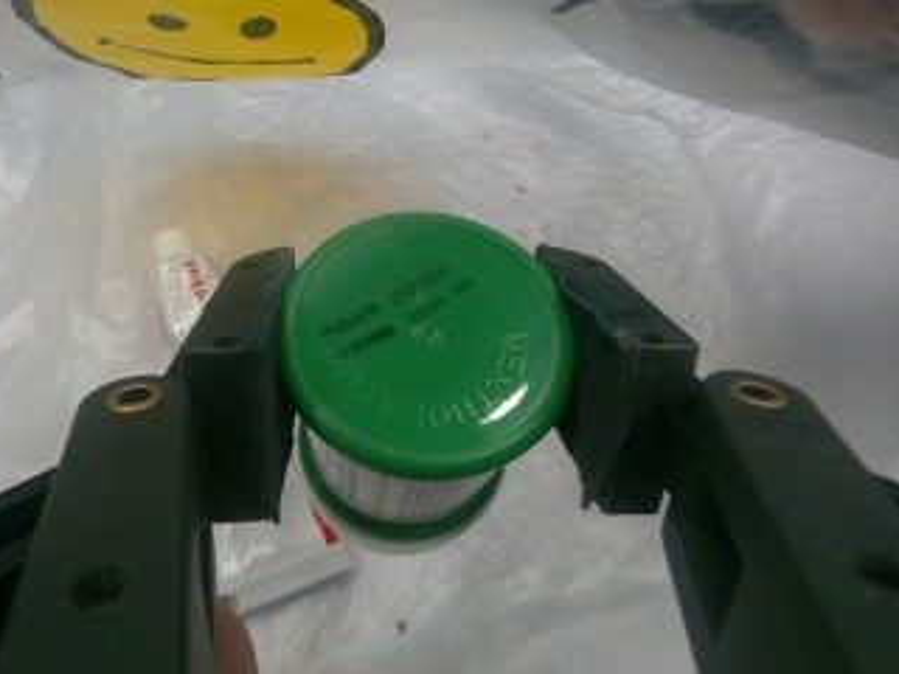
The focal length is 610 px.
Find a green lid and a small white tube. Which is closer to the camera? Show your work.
Green lid: at (425, 344), depth ≈ 7.5 cm
Small white tube: at (181, 282), depth ≈ 20.2 cm
Compare the depths: 7.5 < 20.2
Closer: green lid
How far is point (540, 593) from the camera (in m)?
0.163
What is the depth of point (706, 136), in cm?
29.1
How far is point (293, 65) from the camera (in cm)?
22.9
